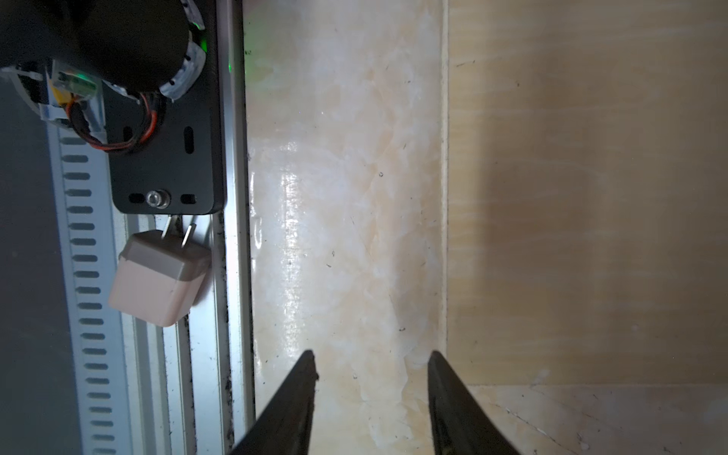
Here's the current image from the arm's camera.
Relative to the jaws, the side-to-side position of the wall plug is 5.1 inches left.
Ignoring sideways offset, the wall plug is ahead of the fingertips along the gripper's pointing direction by 2.4 inches.
